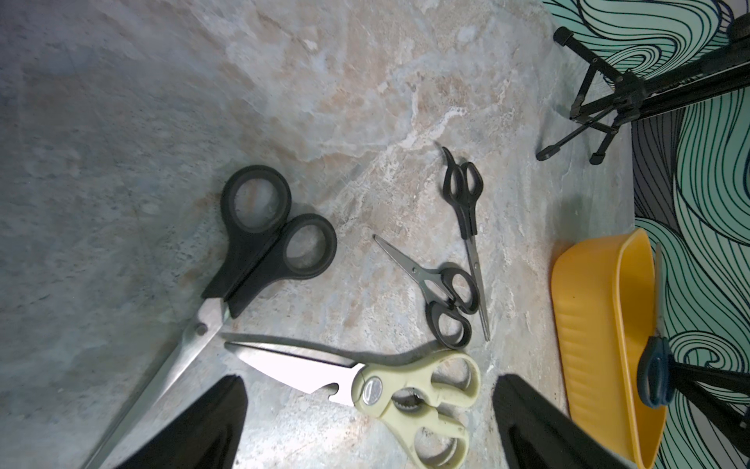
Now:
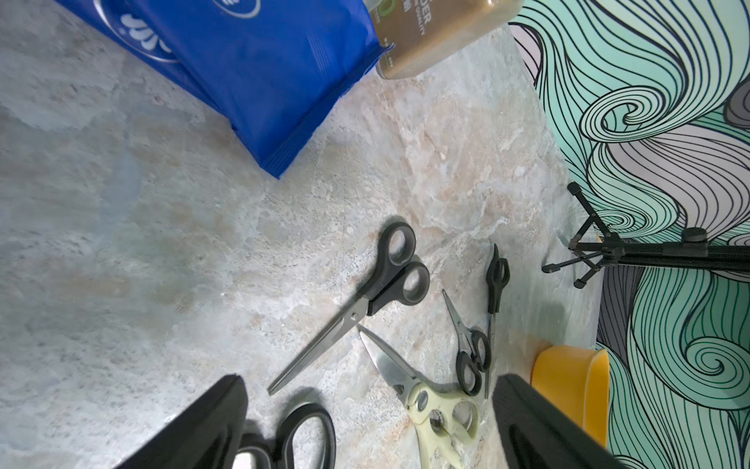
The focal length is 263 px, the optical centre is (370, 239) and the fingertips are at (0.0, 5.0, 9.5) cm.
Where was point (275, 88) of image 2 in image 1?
out of view
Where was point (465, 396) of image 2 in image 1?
[449, 354]
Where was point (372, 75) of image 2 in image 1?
out of view
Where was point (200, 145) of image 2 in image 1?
out of view
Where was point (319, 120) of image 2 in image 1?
out of view
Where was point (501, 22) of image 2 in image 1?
out of view
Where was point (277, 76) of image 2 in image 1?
out of view
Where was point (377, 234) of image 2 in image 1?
[213, 198]
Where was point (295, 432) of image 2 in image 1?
out of view
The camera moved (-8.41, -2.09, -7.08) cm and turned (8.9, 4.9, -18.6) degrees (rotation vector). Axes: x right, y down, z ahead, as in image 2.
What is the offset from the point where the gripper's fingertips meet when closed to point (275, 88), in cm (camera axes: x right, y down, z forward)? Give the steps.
Same point in image 1: out of view, so can't triangulate
Estimated depth ≈ 12.5 cm
Right of the camera ≈ -4.5 cm
Down from the camera ≈ -6.7 cm
Offset = (right, down, depth) − fingertips = (-4.5, -6.7, 12.5) − (0.0, 5.0, 9.5) = (-4.5, -11.7, 3.0) cm
Would closing now pinch that exact spot? no
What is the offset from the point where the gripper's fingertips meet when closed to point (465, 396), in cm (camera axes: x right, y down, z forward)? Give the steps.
Same point in image 1: (449, 354)
Lens distortion: small
With the camera's turn undone = (449, 354) rotated by (-8.9, -4.9, 18.6) degrees = (381, 421)
Parallax in x = 381 − 465 = -84 px
Pixels from centre = 381 − 370 = 11 px
Depth = (focal length × move right − pixels from centre × move ahead) / parallax = (263 × (-8.41) − 11 × (-7.08)) / (-84) = (-2211.83 − (-77.88)) / (-84) = -2133.95 / (-84) = 25.4 cm
Right of the camera ≈ 9.3 cm
Down from the camera ≈ 14.3 cm
Offset = (right, down, depth) − fingertips = (9.3, 14.3, 25.4) − (0.0, 5.0, 9.5) = (9.3, 9.3, 15.9) cm
Would closing now pinch that exact spot? no
